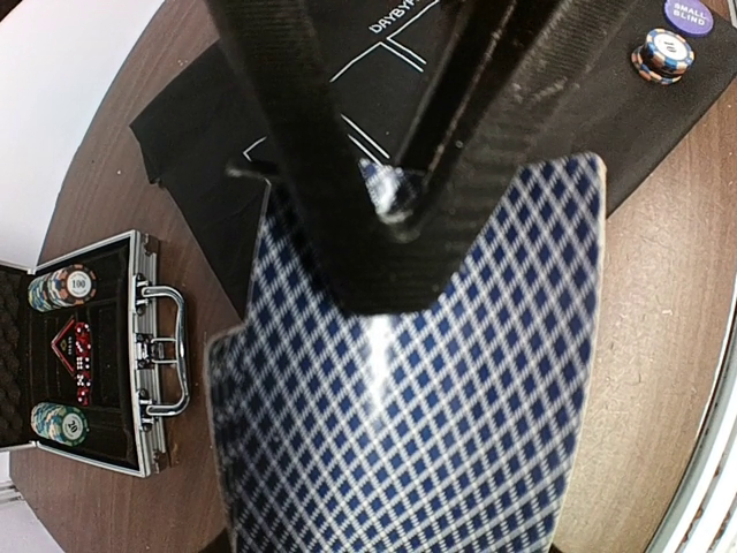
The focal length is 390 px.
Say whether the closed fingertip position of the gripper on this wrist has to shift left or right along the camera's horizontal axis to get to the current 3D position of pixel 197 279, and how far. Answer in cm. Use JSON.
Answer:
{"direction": "left", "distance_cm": 15.0}

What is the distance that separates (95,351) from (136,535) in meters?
0.189

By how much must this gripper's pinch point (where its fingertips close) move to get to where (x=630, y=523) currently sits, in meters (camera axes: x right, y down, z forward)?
(0.164, 0.103, 0.092)

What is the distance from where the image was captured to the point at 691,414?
18.7 centimetres

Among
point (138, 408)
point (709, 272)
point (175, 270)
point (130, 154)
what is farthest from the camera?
point (130, 154)

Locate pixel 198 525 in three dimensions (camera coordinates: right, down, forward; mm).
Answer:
(-154, 203, 262)

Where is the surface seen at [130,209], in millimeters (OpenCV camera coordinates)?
(-251, -79, 330)

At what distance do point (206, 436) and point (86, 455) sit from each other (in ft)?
0.475

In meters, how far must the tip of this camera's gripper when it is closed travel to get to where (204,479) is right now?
0.247

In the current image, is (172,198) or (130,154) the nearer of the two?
(172,198)

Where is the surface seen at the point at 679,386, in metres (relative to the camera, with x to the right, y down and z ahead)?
(0.193, 0.064, 0.192)

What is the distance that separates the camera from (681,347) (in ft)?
0.642

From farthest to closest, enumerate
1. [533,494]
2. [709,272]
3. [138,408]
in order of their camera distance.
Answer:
[138,408]
[709,272]
[533,494]

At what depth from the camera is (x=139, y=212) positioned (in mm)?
325

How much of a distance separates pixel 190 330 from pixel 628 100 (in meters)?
0.383

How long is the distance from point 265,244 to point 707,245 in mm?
280

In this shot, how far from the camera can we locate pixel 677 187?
20.8cm

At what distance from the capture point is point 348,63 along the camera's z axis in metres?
0.284

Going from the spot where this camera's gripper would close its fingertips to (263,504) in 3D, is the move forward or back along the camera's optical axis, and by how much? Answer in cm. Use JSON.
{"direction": "back", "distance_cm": 4.0}

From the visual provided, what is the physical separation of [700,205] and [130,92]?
0.587 meters

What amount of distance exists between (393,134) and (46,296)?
1.230 feet

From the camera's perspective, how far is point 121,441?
0.279 metres

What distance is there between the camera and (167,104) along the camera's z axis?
1.048 ft

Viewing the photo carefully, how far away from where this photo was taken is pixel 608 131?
0.223 meters

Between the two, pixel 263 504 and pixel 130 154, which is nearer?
pixel 263 504

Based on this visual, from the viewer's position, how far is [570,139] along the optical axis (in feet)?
0.753

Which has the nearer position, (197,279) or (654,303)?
(654,303)
